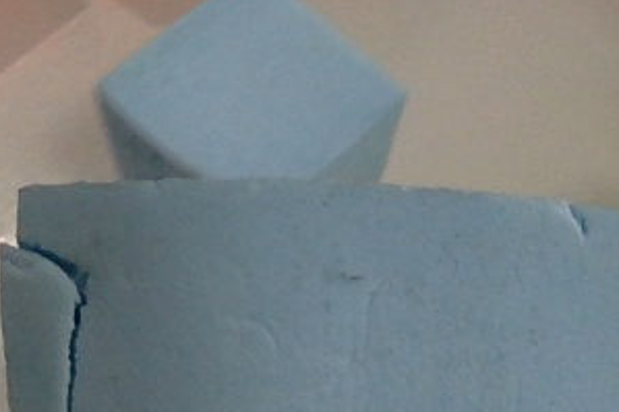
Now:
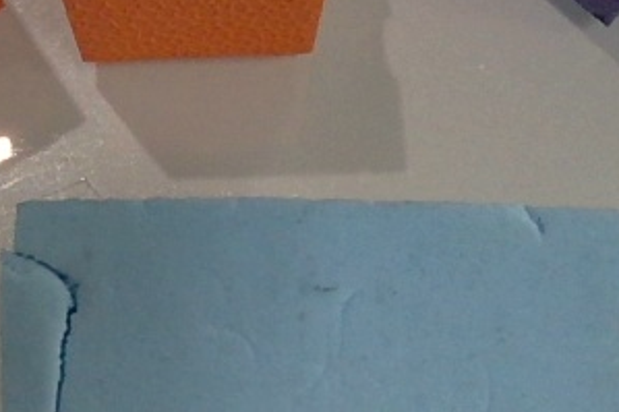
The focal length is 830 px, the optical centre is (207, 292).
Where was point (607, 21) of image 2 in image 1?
out of view
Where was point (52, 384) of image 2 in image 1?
moved
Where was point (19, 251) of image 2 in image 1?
moved
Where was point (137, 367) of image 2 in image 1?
moved
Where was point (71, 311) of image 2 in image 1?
moved
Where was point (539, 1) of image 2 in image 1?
out of view
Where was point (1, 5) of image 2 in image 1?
out of view
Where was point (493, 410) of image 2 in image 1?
moved
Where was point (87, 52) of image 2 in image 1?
out of view
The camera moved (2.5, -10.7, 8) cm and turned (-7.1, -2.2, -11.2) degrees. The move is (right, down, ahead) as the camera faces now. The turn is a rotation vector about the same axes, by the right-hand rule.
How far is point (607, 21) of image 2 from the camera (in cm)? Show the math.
Same point in image 1: out of view, so can't triangulate
Depth ≈ 21.7 cm
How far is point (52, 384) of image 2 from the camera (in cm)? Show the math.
Same point in image 1: it moved, so can't triangulate
Depth ≈ 7.6 cm
